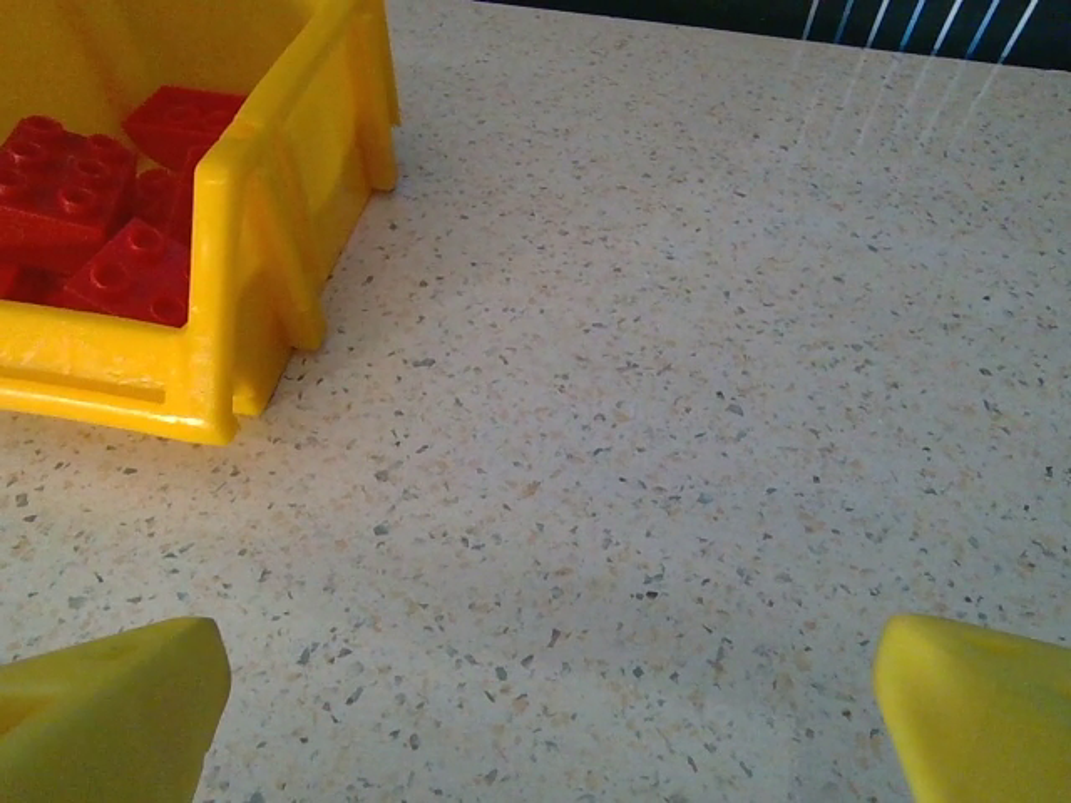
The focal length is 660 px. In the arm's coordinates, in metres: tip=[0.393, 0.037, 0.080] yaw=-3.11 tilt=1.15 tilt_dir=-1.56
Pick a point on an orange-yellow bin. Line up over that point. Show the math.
Orange-yellow bin: at (253, 218)
Going straight down, the gripper lands at: (534, 757)
Offset right in the image ≈ -0.074 m
Offset up in the image ≈ 0.112 m
Image right, in the arm's axes = (cos(yaw), sin(yaw)) = (cos(-3.11), sin(-3.11)) = (-1.000, -0.032)
Image up, in the arm's axes = (-sin(yaw), cos(yaw)) = (0.032, -1.000)
Move = offset right · image right + offset up · image up = -0.074 · (-1.000, -0.032) + 0.112 · (0.032, -1.000) = (0.078, -0.110) m
Target = tip + move = (0.393, 0.037) + (0.078, -0.110) = (0.471, -0.073) m
Distance to move = √(0.078² + (-0.110)²) = 0.135 m
Already lined up (within 0.02 m)? 0.135 ≥ 0.02, so no
